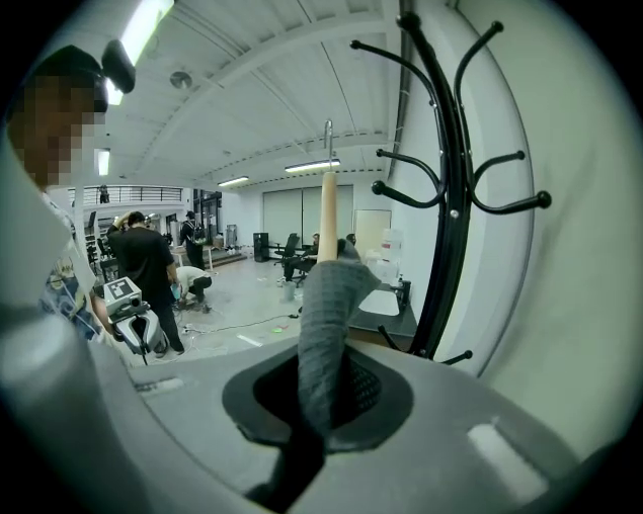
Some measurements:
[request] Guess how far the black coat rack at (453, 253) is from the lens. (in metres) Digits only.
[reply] 0.19
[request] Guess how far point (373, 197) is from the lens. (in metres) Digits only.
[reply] 3.79
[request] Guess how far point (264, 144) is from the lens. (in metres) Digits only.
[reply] 2.45
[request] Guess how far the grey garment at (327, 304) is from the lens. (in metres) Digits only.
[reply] 0.08
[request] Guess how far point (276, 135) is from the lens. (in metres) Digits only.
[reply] 2.16
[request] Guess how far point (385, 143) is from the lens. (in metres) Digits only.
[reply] 2.06
